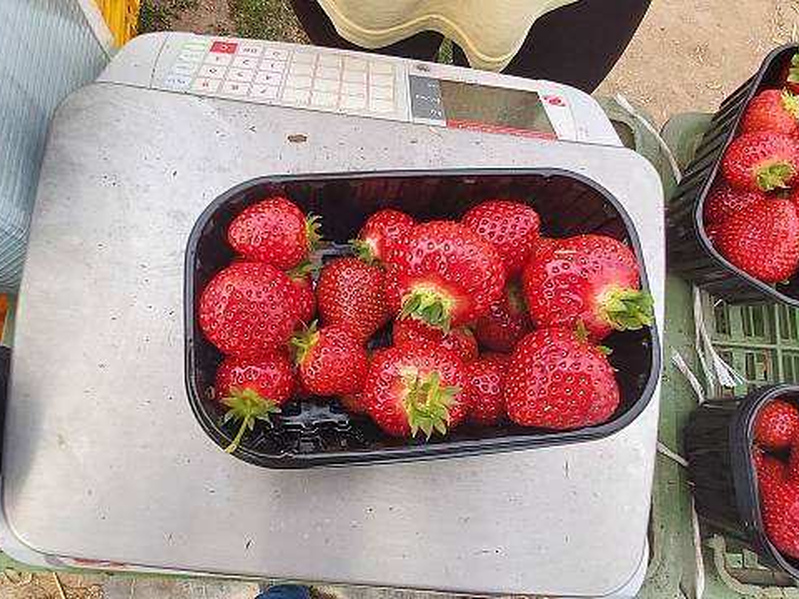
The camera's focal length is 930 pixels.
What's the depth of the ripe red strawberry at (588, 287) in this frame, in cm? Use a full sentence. The ripe red strawberry at (588, 287) lies at roughly 34.1 cm from the camera.
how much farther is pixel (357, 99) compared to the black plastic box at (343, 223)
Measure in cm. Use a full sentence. The difference in camera distance, pixel (357, 99) minus the black plastic box at (343, 223), is 8.9 cm.
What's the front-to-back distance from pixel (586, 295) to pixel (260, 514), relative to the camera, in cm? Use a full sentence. From the viewpoint, pixel (260, 514) is farther than pixel (586, 295) by approximately 7.5 cm.
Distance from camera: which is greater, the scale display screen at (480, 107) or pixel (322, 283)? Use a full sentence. In terms of distance to the camera, between the scale display screen at (480, 107) and pixel (322, 283) the larger belongs to the scale display screen at (480, 107).
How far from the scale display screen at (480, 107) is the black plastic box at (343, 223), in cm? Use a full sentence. The segment joining the black plastic box at (343, 223) and the scale display screen at (480, 107) has a length of 15.3 cm.
